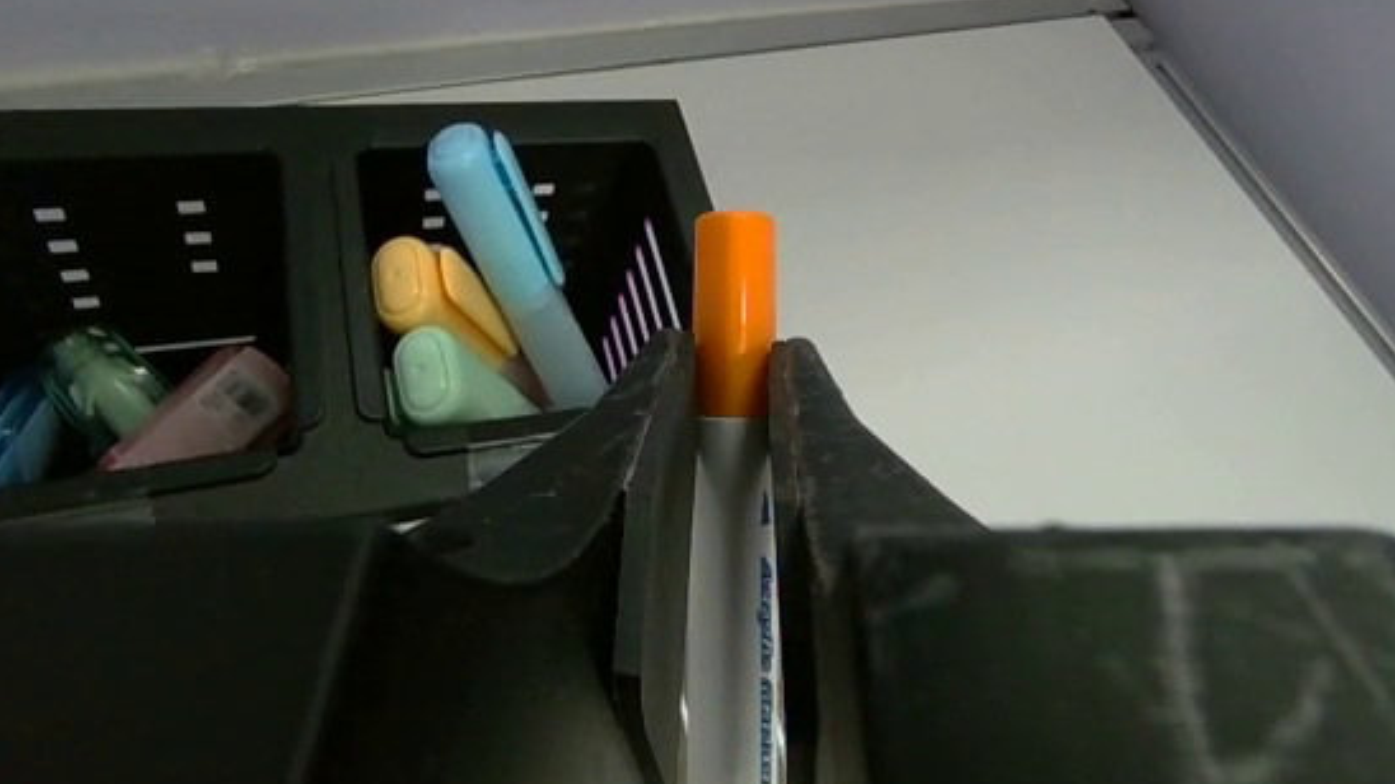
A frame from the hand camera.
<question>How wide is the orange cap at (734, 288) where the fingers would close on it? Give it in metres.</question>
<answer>0.012 m</answer>
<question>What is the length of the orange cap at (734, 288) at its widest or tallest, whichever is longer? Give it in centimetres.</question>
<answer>3.0 cm</answer>
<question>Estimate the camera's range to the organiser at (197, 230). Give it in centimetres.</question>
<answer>24.3 cm</answer>
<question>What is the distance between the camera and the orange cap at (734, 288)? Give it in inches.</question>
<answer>5.7 in</answer>
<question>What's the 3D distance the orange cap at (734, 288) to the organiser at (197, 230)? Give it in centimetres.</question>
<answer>16.8 cm</answer>
